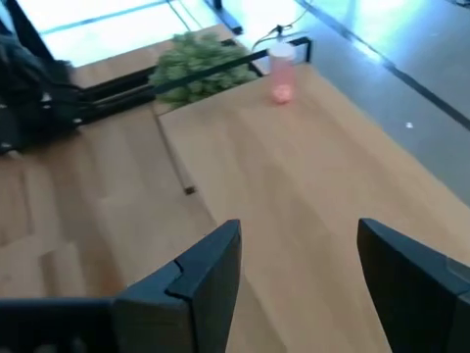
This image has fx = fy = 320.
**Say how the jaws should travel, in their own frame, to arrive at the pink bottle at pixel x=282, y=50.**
left 0.3 cm, up 6.3 cm, forward 24.5 cm

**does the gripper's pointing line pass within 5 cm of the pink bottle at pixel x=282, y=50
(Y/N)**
N

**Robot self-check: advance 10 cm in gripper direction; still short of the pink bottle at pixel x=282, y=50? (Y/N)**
Y

